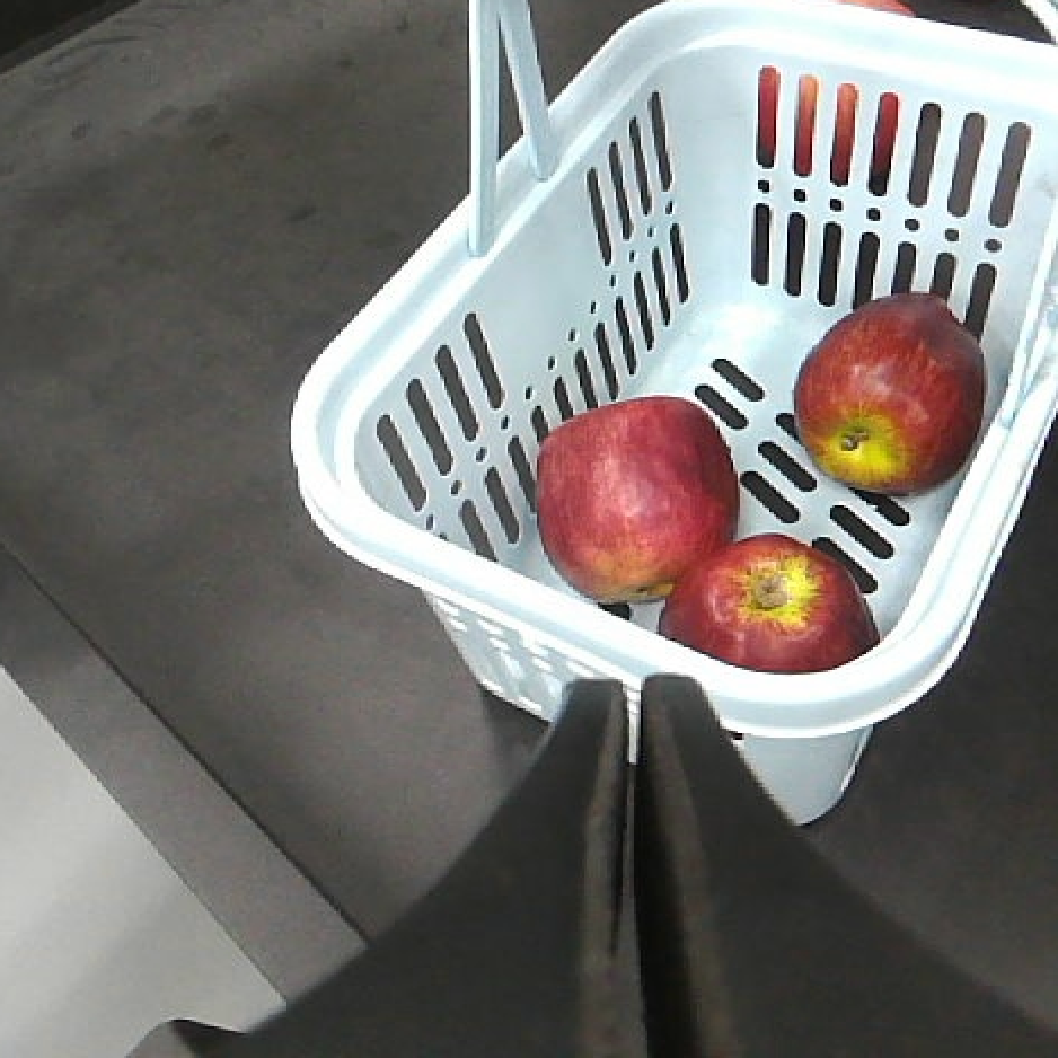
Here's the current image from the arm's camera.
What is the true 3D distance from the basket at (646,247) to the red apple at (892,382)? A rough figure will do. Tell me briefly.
Best guess: 12 cm.

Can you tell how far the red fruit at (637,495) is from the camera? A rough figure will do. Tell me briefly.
Roughly 39 cm.

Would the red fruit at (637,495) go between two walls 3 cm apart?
No

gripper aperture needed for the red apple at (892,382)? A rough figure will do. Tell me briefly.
Approximately 7 cm.

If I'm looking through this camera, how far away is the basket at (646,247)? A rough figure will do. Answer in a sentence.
Its depth is about 45 cm.

